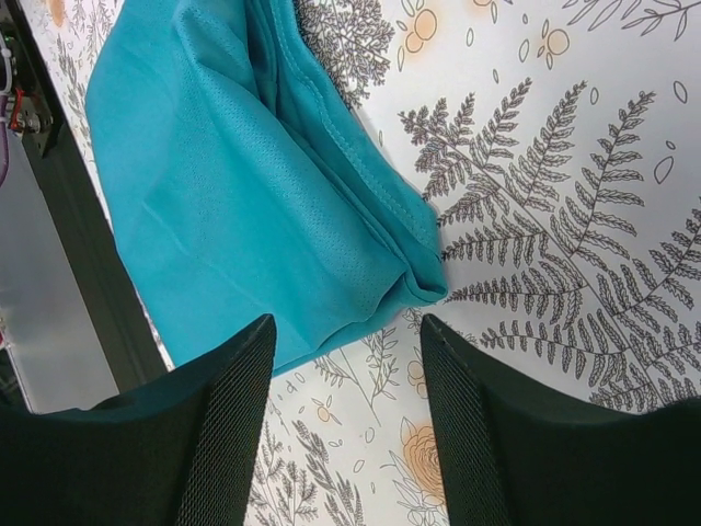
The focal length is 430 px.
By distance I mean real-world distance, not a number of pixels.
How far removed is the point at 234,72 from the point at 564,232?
0.146 meters

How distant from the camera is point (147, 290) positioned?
26.8 cm

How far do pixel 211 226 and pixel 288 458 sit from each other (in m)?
0.161

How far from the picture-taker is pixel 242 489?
10.7 centimetres

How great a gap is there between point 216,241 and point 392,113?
116mm

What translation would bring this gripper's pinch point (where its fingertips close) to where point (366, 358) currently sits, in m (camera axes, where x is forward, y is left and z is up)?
(0.074, -0.009, -0.028)

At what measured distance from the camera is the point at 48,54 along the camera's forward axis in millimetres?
396

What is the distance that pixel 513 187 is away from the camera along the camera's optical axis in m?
0.161

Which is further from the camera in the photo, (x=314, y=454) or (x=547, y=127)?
(x=314, y=454)

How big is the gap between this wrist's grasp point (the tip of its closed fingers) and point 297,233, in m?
0.054

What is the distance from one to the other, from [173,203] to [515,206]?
182mm

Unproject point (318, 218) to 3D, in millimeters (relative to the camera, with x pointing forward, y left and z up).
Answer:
(168, 13, 19)

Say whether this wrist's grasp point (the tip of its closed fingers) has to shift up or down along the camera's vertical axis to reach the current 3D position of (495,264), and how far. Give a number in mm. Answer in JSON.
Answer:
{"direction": "up", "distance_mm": 20}

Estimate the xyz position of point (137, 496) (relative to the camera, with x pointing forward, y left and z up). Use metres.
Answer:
(0.060, 0.030, -0.032)

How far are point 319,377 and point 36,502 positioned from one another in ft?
0.689

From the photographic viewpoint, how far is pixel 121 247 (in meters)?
0.276

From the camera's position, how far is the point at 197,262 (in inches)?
9.59

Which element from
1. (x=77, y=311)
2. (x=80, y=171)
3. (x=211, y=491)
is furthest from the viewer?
(x=77, y=311)

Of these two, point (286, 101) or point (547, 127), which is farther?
point (286, 101)

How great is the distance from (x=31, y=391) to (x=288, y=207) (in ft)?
2.481

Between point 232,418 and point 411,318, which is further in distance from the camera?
point 411,318

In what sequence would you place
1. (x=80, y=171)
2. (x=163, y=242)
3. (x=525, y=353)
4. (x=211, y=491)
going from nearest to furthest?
(x=211, y=491) < (x=525, y=353) < (x=163, y=242) < (x=80, y=171)

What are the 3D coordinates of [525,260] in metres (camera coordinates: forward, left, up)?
(0.163, -0.066, 0.003)

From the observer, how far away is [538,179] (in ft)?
0.508

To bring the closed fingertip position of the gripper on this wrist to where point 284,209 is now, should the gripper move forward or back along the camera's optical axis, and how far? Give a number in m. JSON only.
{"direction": "forward", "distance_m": 0.027}

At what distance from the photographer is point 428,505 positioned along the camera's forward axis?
0.217 meters

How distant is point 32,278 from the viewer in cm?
56.8
